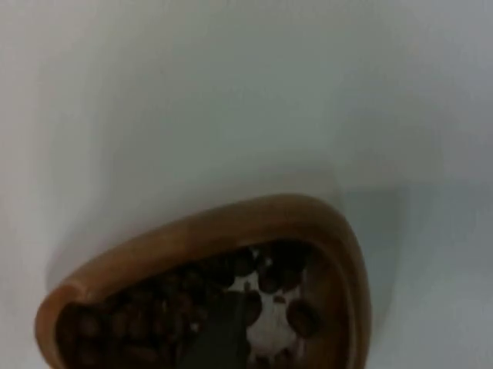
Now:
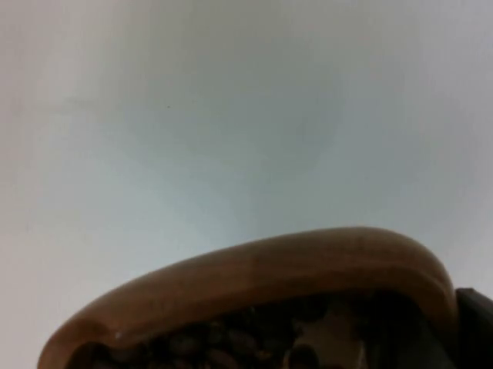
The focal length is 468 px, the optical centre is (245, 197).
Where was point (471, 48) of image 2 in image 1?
out of view
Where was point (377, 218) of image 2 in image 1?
out of view
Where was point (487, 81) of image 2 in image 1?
out of view
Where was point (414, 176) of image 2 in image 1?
out of view
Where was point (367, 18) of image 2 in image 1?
out of view
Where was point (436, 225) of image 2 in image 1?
out of view
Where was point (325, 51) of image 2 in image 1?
out of view
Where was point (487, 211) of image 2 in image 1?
out of view
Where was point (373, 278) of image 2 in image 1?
on the gripper
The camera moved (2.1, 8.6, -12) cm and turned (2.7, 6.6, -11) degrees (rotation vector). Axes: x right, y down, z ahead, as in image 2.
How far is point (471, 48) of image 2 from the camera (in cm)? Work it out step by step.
Same point in image 1: out of view, so can't triangulate
Estimated depth ≈ 29.3 cm
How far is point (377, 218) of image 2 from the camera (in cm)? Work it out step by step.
Same point in image 1: out of view, so can't triangulate
Estimated depth ≈ 30.7 cm
